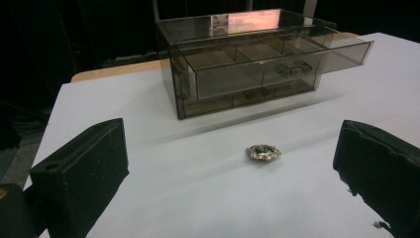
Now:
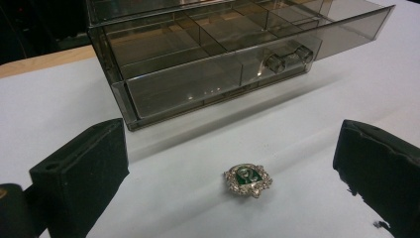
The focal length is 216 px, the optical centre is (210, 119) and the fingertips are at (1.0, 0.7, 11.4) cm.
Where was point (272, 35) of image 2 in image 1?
[285, 55]
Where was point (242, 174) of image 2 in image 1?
[259, 149]
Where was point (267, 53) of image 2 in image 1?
[281, 66]
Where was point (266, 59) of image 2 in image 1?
[280, 69]
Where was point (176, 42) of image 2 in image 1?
[218, 59]
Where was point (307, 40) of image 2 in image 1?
[308, 60]
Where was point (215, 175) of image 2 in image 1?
[240, 150]
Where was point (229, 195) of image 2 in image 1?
[249, 162]
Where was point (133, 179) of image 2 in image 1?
[180, 149]
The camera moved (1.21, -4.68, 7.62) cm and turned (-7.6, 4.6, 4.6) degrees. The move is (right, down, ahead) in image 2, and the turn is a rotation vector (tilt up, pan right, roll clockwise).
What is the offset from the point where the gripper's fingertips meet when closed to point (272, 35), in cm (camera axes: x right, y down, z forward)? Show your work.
Match in image 1: (285, 55)
Lens distortion: small, but the shift is too small to rely on once the turn is undone
Depth ≈ 20.6 cm
Right of the camera = (x - centre x) · depth / focal length = (272 - 210) · 20.6 / 216 = 5.9 cm
Down from the camera = (y - centre y) · depth / focal length = (35 - 119) · 20.6 / 216 = -8.0 cm
Offset = (right, down, depth) - fingertips = (5.9, -8.0, 20.6) - (1.0, 0.7, 11.4) = (4.9, -8.7, 9.2) cm
Between the fingers? no
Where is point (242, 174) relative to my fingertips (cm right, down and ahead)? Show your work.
Match in image 1: (259, 149)
Lens distortion: small
With the camera's turn undone = (259, 149) rotated by (7.6, -4.6, -4.6) degrees = (242, 117)
Shift in y = 117 - 174 = -57 px
Pixels from centre = 117 - 119 = -2 px
Depth = (focal length · move down - pixels from centre · move ahead) / shift = (216 · (-4.68) - (-2) · 7.62) / (-57) = (-1010.88 - (-15.24)) / (-57) = -995.64 / (-57) = 17.5 cm
Right of the camera = (x - centre x) · depth / focal length = (242 - 210) · 17.5 / 216 = 2.6 cm
Down from the camera = (y - centre y) · depth / focal length = (174 - 119) · 17.5 / 216 = 4.5 cm
Offset = (right, down, depth) - fingertips = (2.6, 4.5, 17.5) - (1.0, 0.7, 11.4) = (1.6, 3.8, 6.1) cm
Between the fingers? no
